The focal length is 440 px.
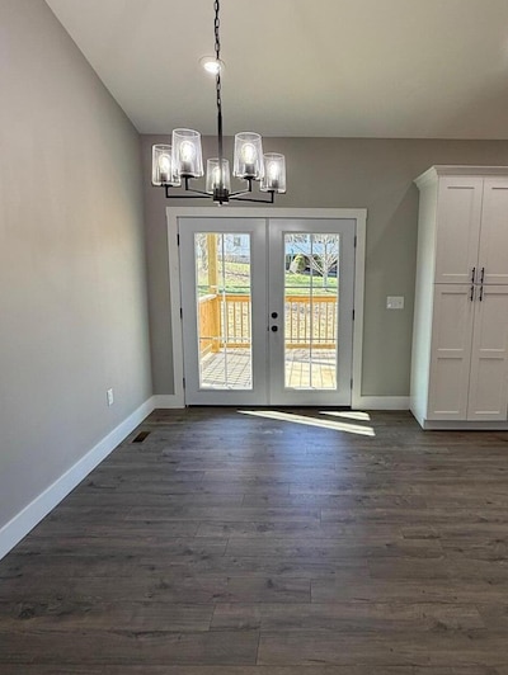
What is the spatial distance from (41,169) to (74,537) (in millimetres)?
2163

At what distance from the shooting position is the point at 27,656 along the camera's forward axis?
1.86 metres

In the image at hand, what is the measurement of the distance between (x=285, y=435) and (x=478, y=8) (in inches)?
134

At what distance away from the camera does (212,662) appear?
174 cm

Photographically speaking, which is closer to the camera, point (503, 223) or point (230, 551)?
point (230, 551)

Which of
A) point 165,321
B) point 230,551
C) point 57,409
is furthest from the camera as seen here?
point 165,321

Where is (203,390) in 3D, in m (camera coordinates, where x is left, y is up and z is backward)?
(0.48, -0.54, -4.64)

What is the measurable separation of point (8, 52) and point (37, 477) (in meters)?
2.39

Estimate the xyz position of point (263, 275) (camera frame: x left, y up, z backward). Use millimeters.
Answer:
(-127, 605, -4302)

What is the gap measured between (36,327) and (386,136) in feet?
10.9

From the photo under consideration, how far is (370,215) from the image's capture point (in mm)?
4086

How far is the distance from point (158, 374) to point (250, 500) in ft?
7.11

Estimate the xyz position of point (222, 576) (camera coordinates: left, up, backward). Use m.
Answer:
(0.13, -1.18, -2.20)

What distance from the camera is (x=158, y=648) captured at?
1.83 meters

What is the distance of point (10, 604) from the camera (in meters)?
2.16

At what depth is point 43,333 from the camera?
2.89 m

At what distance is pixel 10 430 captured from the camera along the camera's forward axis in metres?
2.61

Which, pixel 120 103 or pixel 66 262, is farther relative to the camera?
pixel 120 103

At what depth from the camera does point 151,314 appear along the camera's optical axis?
15.0 ft

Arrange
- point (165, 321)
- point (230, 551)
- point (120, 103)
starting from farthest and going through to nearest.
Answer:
1. point (165, 321)
2. point (120, 103)
3. point (230, 551)

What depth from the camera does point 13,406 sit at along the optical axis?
263cm

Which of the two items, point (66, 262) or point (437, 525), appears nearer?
point (437, 525)

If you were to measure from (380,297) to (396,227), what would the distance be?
692mm
